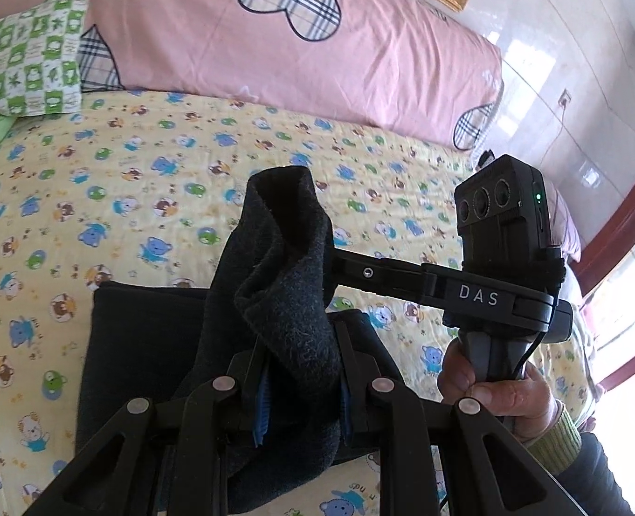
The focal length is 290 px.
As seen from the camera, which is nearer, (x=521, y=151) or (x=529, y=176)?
(x=529, y=176)

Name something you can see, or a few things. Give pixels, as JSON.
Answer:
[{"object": "pants", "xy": [281, 278]}]

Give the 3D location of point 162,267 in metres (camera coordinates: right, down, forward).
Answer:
(-0.158, 0.010, 0.264)

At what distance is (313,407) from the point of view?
9.2cm

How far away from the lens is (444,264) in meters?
0.42

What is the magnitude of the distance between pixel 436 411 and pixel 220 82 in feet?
1.77

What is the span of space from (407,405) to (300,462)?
59 mm

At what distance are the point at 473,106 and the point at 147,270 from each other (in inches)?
33.42

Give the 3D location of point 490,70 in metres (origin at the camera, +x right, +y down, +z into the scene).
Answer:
(0.520, -0.546, 0.596)

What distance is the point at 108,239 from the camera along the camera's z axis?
0.25 metres

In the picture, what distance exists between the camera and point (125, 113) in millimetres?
349

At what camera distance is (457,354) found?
0.15m

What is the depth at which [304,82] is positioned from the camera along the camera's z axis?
0.48 m

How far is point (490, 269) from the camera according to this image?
0.15 m

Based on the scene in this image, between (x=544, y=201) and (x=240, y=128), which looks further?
(x=240, y=128)

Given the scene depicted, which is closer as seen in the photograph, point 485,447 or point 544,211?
point 485,447

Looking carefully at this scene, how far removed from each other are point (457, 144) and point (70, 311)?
0.89 meters

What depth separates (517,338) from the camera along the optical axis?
0.12 meters
